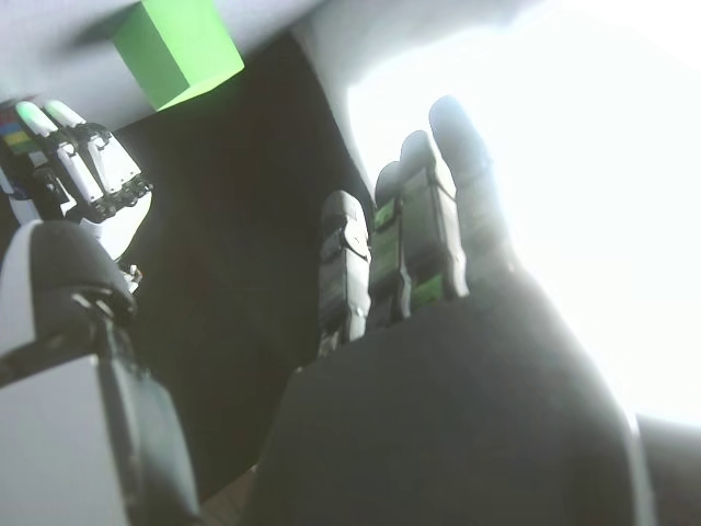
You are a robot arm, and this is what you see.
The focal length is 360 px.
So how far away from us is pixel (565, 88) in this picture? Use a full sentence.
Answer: The distance between the lens and pixel (565, 88) is 16.2 inches.
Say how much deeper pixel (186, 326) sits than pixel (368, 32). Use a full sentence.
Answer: Along the optical axis, pixel (186, 326) is offset behind pixel (368, 32) by 15.7 inches.
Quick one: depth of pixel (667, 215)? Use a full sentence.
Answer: Pixel (667, 215) is at a depth of 16.3 inches.
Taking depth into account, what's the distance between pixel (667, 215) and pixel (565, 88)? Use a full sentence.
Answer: Measured point to point, pixel (667, 215) and pixel (565, 88) are 7.4 inches apart.
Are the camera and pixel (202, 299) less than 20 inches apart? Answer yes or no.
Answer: no
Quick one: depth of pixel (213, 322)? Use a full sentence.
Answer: The depth at pixel (213, 322) is 36.0 inches.
